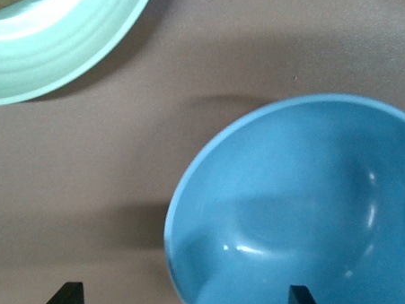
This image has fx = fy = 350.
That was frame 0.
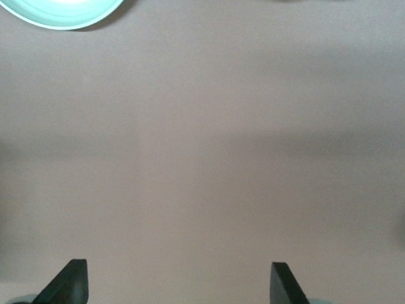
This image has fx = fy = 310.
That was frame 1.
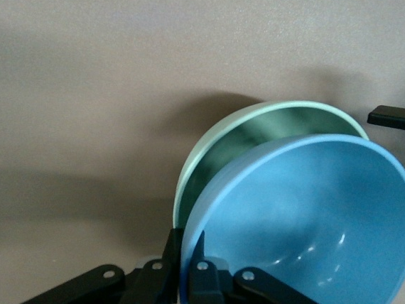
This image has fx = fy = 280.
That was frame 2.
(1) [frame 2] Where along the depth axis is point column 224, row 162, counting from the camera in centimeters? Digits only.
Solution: 19.3
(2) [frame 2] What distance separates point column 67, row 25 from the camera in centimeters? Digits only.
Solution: 15.6
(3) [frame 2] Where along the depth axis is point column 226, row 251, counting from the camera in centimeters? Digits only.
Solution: 17.4
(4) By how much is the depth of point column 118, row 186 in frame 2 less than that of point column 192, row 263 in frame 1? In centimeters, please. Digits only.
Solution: 30.2
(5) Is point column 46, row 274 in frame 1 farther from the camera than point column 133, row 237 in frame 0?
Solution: Yes.
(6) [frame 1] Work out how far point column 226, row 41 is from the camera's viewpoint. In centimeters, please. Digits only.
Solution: 38.1
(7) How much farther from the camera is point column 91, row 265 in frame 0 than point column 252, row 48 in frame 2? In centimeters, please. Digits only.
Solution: 3.5
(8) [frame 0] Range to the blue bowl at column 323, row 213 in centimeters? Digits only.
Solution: 20.2
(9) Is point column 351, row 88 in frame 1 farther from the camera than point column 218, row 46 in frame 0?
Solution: Yes.
